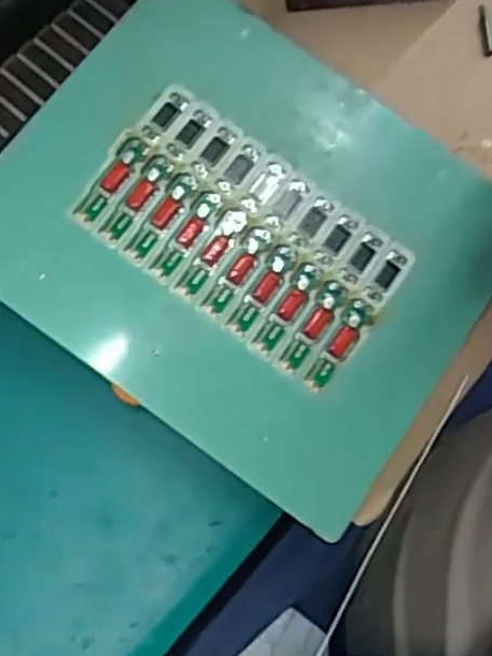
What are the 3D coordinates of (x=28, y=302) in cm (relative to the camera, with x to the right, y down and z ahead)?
(-11.1, -1.3, 35.3)

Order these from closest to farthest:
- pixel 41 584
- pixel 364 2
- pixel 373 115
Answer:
pixel 41 584, pixel 373 115, pixel 364 2

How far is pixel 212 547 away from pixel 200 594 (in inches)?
0.98

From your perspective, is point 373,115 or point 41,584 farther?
point 373,115

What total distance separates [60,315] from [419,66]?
284mm

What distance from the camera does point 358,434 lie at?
368 millimetres

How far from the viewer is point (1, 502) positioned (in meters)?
0.37

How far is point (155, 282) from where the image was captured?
0.37 metres

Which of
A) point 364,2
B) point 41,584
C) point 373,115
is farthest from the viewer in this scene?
point 364,2

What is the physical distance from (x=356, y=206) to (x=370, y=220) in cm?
1.1

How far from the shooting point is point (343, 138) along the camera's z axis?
39.3cm

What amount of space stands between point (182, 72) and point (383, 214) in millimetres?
135

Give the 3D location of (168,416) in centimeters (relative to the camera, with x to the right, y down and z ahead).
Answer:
(-3.9, 4.5, 35.5)

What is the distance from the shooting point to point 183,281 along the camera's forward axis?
371 mm

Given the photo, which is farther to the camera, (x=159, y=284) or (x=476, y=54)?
(x=476, y=54)

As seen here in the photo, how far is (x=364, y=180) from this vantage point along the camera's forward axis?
0.39 meters

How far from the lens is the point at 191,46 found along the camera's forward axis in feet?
1.26

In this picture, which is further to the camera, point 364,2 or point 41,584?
point 364,2

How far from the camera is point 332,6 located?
452mm

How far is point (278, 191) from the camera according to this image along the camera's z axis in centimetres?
38.2

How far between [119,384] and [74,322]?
0.130 ft

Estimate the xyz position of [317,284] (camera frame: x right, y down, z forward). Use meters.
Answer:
(0.038, -0.023, 0.377)

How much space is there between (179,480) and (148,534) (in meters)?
0.03
